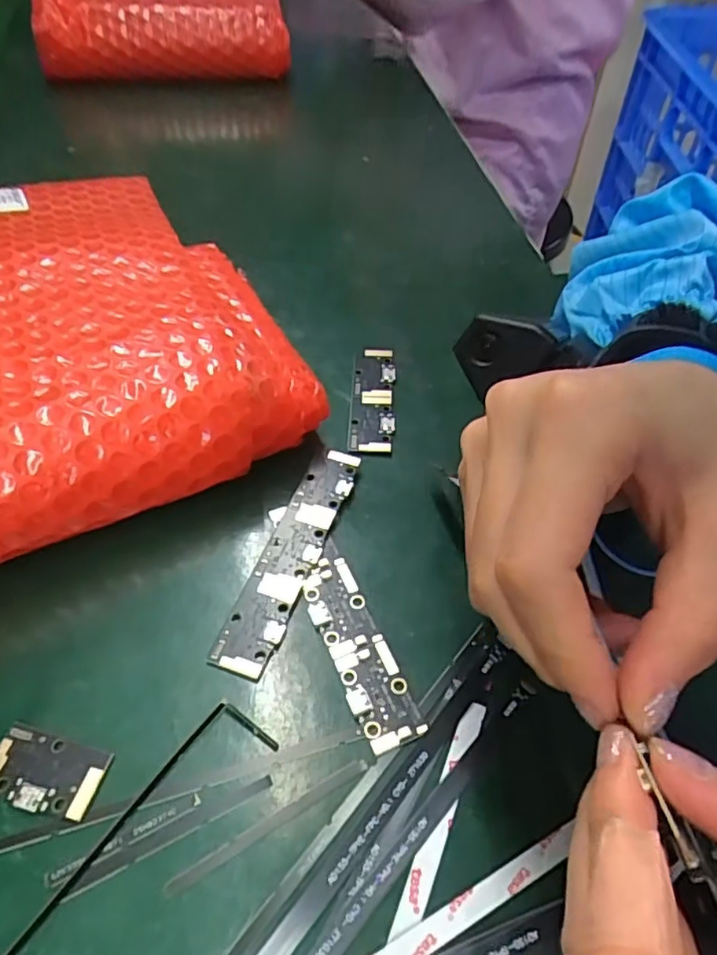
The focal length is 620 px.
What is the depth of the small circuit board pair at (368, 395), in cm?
31.7
